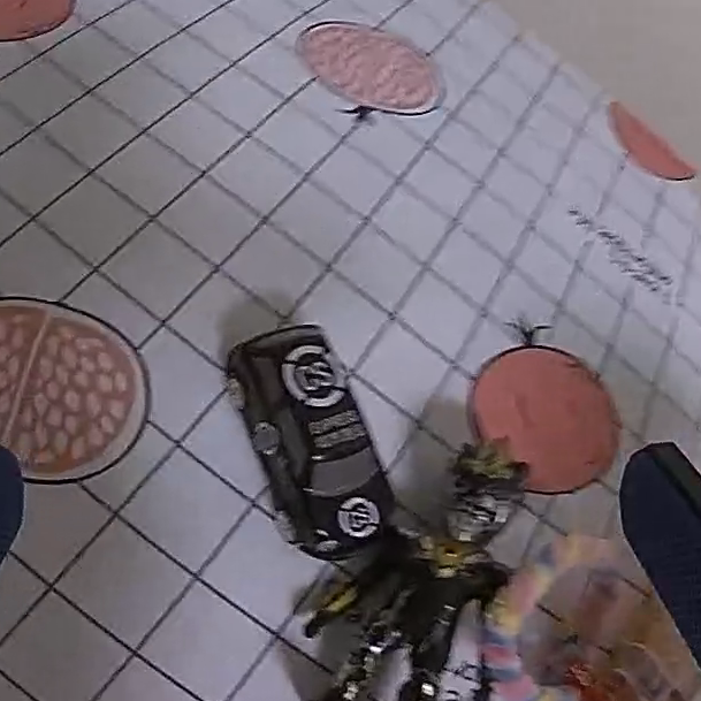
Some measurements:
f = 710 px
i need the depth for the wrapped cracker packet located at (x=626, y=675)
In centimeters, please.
~18.0 centimeters

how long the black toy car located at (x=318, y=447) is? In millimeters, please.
~71 millimeters

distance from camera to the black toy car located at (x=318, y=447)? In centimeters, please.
~19.2 centimeters

